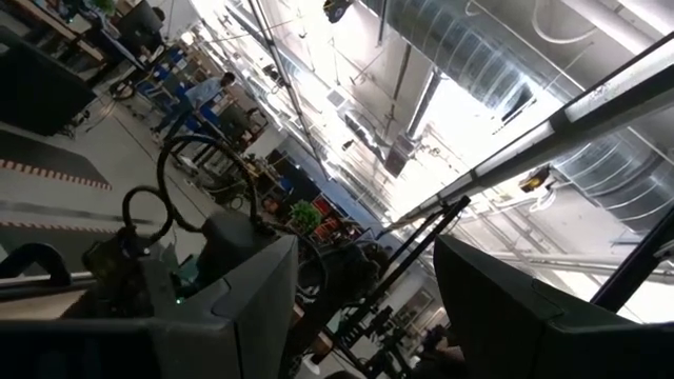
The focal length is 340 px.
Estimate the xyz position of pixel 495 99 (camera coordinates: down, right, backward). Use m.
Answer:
(-0.616, 1.036, -2.251)

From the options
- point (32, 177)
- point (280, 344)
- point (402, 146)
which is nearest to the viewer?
point (280, 344)

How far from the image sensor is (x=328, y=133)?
17.715ft

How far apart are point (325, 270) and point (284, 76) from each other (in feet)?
16.973

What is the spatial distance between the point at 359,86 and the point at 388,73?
842 mm

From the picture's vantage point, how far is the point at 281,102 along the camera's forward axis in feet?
17.699

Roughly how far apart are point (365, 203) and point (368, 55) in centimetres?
228.4

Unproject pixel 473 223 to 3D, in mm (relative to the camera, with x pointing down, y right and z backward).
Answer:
(423, 1814, -4605)

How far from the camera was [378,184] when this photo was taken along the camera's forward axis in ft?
17.301

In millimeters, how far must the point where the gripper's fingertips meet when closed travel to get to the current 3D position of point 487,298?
41

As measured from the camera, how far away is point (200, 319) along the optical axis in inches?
2.23

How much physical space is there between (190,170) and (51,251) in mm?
5070

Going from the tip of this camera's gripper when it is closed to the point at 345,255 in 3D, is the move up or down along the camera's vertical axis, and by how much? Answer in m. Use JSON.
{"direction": "down", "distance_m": 0.081}

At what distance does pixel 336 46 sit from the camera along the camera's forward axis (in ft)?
14.051

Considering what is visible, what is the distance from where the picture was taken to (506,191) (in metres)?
3.479

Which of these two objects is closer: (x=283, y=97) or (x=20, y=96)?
(x=20, y=96)

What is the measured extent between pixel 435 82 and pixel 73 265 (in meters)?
2.995

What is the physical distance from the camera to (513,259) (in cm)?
430.6

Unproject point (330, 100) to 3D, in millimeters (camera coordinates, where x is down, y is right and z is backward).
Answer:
(-1354, -132, -5033)

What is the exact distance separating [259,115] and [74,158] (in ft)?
8.950

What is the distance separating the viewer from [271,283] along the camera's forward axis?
7.4cm

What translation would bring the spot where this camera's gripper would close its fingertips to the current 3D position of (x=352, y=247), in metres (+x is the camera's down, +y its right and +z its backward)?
(0.072, 0.011, -0.450)

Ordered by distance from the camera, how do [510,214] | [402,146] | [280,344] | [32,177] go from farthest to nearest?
[402,146], [510,214], [32,177], [280,344]

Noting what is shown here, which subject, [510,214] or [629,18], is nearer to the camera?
[629,18]

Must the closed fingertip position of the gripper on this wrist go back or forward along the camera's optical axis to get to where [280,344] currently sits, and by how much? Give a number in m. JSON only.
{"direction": "back", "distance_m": 0.024}

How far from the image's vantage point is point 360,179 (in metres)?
5.348

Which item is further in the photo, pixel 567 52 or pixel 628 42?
pixel 567 52
